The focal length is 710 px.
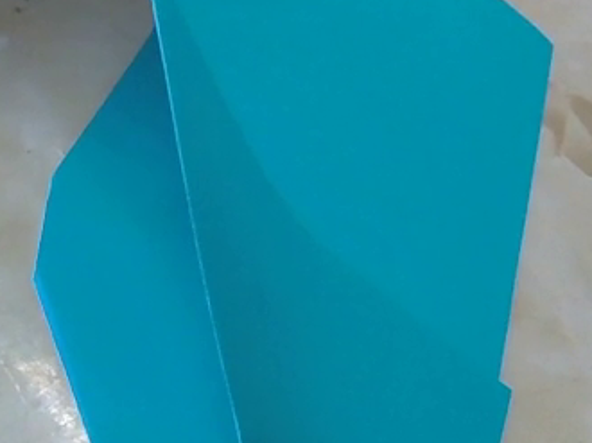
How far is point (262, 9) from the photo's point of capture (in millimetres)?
130

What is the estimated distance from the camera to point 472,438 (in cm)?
12.6

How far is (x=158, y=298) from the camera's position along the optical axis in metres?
0.137

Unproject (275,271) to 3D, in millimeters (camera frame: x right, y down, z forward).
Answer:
(-4, 9, 121)

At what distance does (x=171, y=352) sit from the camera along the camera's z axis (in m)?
0.131

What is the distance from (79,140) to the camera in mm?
157

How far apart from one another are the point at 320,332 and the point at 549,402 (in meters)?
0.047

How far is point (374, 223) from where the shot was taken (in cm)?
13.3

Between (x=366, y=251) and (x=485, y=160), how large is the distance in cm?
4.1

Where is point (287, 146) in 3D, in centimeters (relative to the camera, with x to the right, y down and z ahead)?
(-0.1, -1.4, 12.9)

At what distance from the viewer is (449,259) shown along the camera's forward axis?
0.458 feet

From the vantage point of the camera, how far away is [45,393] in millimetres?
126

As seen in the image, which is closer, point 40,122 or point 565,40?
point 40,122

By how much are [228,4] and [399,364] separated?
0.071m

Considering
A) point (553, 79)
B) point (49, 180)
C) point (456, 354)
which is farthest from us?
point (553, 79)

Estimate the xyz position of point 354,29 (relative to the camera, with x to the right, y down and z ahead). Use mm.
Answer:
(11, -38, 140)

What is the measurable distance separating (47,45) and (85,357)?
84 mm

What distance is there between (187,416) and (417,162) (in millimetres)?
67

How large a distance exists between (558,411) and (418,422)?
2.9 centimetres

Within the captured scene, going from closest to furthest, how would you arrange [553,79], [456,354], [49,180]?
[456,354] → [49,180] → [553,79]

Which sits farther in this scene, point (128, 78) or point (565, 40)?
point (565, 40)

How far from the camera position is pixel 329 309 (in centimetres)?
12.3

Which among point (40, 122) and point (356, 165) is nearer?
point (356, 165)
